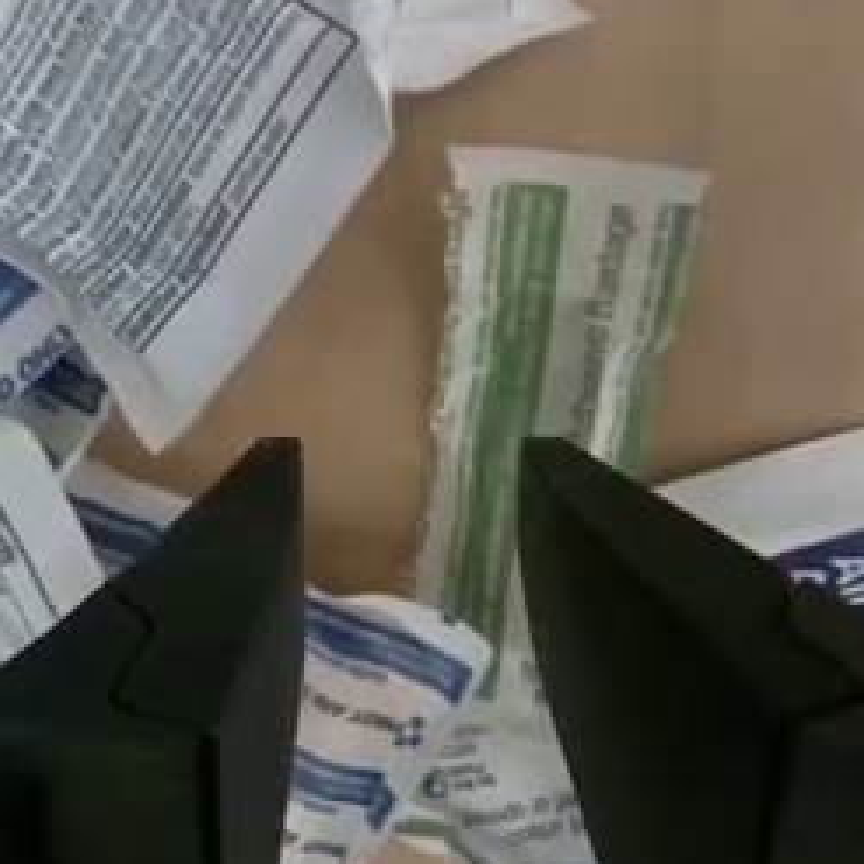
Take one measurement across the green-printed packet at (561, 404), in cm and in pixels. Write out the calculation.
Physical size ≈ 2.2 cm
Edge pixels: (434, 393), (650, 412)
Size in the image = √((650 - 434)² + (412 - 393)²) = 217 px
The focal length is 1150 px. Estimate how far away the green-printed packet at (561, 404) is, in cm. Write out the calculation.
Distance from the camera = focal length × physical size / size in the image = 1150 × 2.2 / 217 = 11.7 cm
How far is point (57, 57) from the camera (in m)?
0.105
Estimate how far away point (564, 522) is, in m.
0.093
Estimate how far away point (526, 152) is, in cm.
11.4
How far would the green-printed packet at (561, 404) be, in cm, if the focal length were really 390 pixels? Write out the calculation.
Distance from the camera = focal length × physical size / size in the image = 390 × 2.2 / 217 = 4.0 cm
